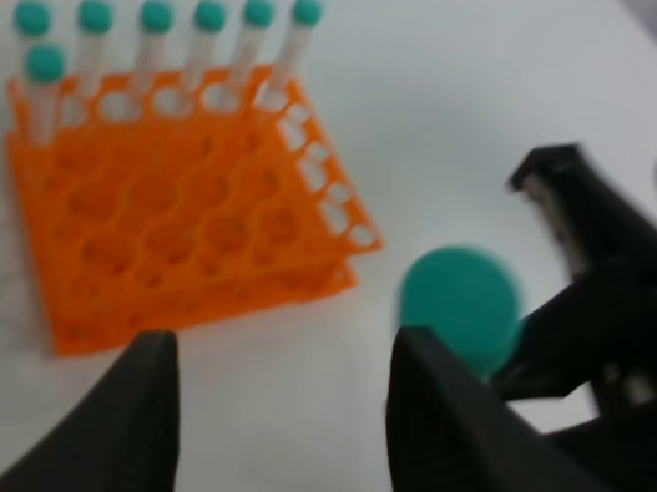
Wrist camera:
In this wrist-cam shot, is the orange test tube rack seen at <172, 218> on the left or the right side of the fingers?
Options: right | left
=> left
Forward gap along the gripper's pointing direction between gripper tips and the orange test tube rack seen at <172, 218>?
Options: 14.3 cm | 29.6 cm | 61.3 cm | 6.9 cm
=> 29.6 cm
